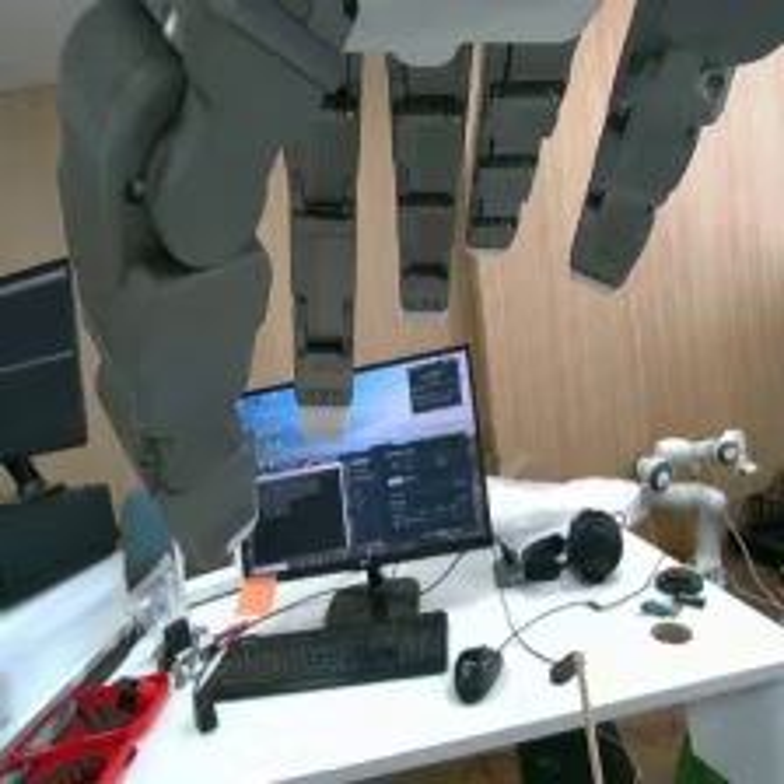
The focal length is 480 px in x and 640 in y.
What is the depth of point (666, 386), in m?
2.72
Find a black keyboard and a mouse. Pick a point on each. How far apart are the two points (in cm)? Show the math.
Black keyboard: pixel (330, 656), depth ≈ 86.7 cm
Mouse: pixel (477, 670), depth ≈ 72.5 cm
Gap in the image plane ≈ 24.7 cm
Depth gap = 86.7 − 72.5 = 14.2 cm
Straight-line distance = √(gap in the image plane² + depth gap²) = √(24.7² + 14.2²) = 28.5 cm
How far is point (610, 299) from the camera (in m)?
2.60
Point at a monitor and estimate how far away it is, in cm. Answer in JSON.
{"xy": [43, 397], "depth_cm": 108.1}
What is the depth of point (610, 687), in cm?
68.6
